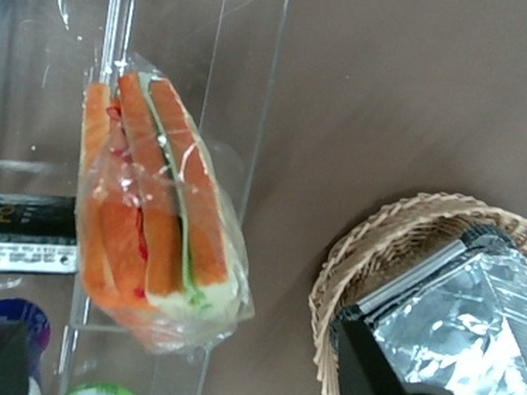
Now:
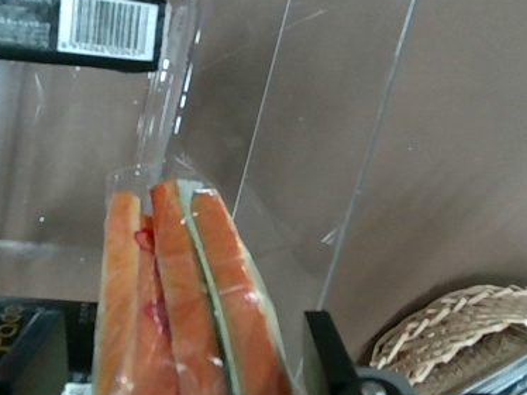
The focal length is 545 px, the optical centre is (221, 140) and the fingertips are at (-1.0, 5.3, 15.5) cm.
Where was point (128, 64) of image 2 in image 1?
out of view
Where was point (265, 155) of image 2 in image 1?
[218, 101]
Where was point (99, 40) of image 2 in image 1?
out of view
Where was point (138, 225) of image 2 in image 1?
[109, 104]
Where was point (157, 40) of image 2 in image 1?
out of view
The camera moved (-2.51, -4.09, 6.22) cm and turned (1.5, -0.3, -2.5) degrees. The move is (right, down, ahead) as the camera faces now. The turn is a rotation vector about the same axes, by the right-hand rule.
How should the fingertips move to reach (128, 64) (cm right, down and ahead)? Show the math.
Match in image 1: out of view, so can't triangulate
Depth by eye ~ 18.9 cm
Right of the camera = (x - centre x) * depth / focal length = (128 - 221) * 18.9 / 545 = -3.2 cm
Down from the camera = (y - centre y) * depth / focal length = (64 - 140) * 18.9 / 545 = -2.6 cm
Offset = (right, down, depth) - fingertips = (-3.2, -2.6, 18.9) - (-1.0, 5.3, 15.5) = (-2.2, -7.9, 3.4) cm
Is that point where the fingertips would close? no
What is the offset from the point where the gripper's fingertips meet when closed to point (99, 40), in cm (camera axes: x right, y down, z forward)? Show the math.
Match in image 1: out of view, so can't triangulate
Depth by eye ~ 18.4 cm
Right of the camera = (x - centre x) * depth / focal length = (99 - 221) * 18.4 / 545 = -4.1 cm
Down from the camera = (y - centre y) * depth / focal length = (40 - 140) * 18.4 / 545 = -3.4 cm
Offset = (right, down, depth) - fingertips = (-4.1, -3.4, 18.4) - (-1.0, 5.3, 15.5) = (-3.1, -8.7, 2.9) cm
Is that point where the fingertips would close? no
